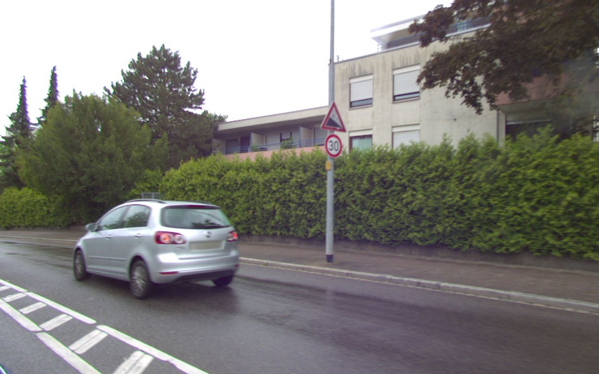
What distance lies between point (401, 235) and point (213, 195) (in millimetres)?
8471

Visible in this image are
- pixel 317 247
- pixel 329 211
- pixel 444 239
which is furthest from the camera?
pixel 317 247

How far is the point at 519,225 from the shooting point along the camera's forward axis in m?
8.23

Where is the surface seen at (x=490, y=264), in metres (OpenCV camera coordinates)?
(4.37, 1.71, 8.59)

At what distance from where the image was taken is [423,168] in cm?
978

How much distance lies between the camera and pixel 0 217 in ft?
108

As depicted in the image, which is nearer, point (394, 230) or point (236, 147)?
point (394, 230)

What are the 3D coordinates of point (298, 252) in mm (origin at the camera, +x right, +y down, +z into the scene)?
(-18, 1893, 11434)

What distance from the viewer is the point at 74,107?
20.2 metres

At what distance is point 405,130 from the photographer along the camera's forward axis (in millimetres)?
18228

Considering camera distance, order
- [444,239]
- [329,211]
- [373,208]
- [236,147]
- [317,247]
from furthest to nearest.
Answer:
[236,147] > [317,247] > [329,211] > [373,208] > [444,239]

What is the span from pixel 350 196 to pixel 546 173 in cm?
503

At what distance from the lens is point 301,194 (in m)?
12.5

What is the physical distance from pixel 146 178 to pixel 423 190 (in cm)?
1592

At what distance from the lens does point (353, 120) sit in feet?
66.0

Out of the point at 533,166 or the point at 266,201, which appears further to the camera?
the point at 266,201

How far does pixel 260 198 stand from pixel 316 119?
12980 mm

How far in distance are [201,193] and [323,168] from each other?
20.3 feet

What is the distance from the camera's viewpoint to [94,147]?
19.6m

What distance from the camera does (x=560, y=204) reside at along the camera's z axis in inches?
302

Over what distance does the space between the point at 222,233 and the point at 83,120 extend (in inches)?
713

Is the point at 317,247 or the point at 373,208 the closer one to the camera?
the point at 373,208

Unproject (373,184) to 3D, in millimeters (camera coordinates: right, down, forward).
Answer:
(2091, -75, 10748)
